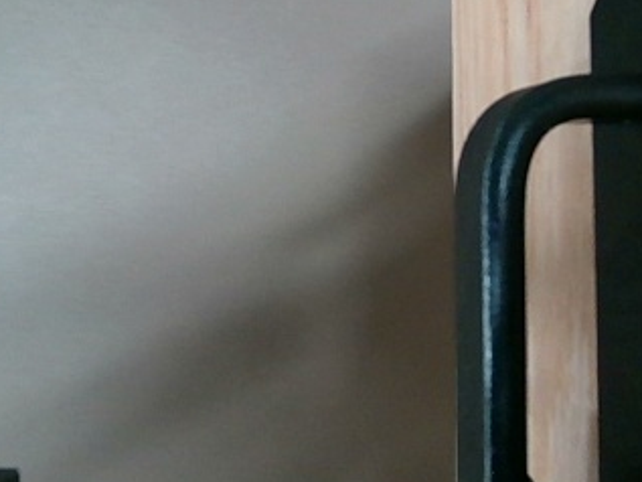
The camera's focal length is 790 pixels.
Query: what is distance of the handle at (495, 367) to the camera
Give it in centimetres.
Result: Around 11.6 centimetres.
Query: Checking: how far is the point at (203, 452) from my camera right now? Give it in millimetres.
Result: Estimated at 356 millimetres.
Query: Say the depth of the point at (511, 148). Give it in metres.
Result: Approximately 0.119 metres.
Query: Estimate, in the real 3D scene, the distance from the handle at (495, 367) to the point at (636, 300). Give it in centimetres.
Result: Estimated: 4.0 centimetres.
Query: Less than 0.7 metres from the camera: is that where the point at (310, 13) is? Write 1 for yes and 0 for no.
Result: 1
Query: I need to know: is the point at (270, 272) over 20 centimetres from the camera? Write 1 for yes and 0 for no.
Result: 1
